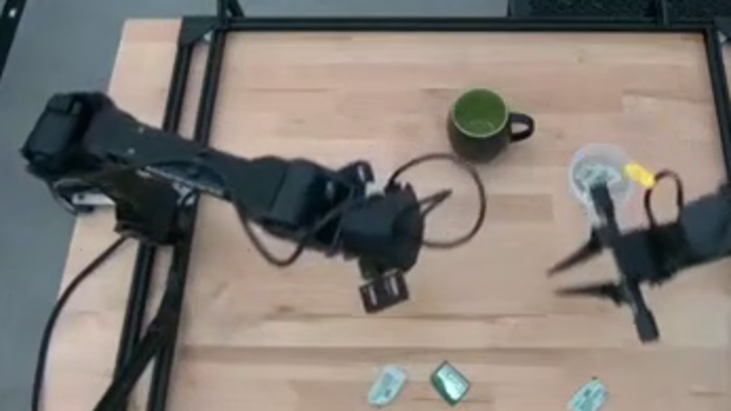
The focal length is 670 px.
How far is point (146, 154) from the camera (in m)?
0.636
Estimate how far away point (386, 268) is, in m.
0.794
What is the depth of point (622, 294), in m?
0.732
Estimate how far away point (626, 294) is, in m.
0.737
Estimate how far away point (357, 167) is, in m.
0.829
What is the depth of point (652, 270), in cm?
67.2
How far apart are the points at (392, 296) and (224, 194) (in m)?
0.231
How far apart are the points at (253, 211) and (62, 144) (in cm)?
21.5
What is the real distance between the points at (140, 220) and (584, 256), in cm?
57.7
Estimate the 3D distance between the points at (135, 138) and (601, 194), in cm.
48.7
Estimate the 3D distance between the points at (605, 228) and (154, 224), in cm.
58.4
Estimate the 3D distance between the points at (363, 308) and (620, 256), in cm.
29.9
